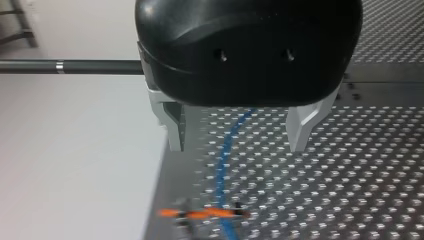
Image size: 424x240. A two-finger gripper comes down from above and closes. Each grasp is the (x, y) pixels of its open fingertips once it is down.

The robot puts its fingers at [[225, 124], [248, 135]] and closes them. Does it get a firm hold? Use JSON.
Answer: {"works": true}

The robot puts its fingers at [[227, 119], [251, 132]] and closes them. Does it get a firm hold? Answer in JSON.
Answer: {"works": true}

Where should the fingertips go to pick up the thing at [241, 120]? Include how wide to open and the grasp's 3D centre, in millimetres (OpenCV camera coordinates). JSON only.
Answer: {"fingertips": [[231, 122], [248, 129]], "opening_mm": 29, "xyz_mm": [34, -5, 427]}

